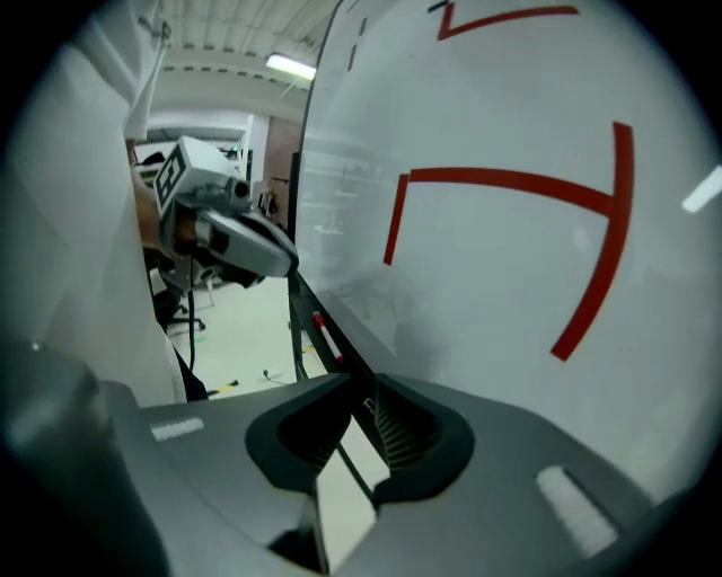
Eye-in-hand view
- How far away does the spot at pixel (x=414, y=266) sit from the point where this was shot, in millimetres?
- 130 millimetres
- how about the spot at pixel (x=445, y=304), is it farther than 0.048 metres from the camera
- Yes
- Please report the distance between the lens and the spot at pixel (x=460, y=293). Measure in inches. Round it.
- 4 inches
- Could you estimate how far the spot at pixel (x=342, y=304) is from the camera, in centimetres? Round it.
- 24 centimetres
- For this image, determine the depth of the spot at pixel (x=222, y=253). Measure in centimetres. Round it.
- 12 centimetres
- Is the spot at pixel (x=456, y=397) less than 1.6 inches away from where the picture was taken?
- No
